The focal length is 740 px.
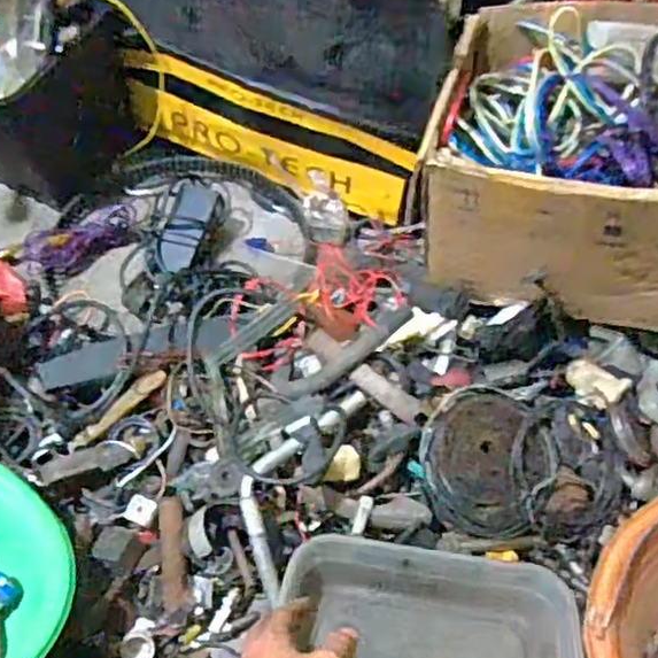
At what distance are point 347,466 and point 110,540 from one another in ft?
0.77

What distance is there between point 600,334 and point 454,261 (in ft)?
0.58

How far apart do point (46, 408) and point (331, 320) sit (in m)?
0.31

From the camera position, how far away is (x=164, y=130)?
973 millimetres

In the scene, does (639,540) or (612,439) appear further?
(612,439)

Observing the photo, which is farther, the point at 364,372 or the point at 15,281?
the point at 15,281

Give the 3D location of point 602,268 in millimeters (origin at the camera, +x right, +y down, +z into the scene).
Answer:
(264, -56, 749)

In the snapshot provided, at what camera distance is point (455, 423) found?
0.68 meters

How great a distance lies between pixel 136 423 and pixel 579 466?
429 mm

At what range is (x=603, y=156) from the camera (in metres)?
0.72

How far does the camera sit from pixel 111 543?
2.187 feet

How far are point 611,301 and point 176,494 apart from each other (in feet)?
1.54

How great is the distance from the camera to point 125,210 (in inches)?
36.83

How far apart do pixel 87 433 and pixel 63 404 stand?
0.06 meters

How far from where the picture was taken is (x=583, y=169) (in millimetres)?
737

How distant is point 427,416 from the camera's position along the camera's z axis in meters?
0.70

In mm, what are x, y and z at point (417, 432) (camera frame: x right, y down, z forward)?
(83, 99, 697)

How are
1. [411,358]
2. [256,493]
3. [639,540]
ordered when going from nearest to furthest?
[639,540]
[256,493]
[411,358]

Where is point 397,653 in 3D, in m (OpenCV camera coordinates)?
(0.061, 0.286, 0.625)

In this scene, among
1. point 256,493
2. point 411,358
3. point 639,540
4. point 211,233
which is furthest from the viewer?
point 211,233

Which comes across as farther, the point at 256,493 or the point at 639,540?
the point at 256,493

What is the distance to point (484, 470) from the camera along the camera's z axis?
68.0 centimetres

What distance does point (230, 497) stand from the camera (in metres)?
0.69
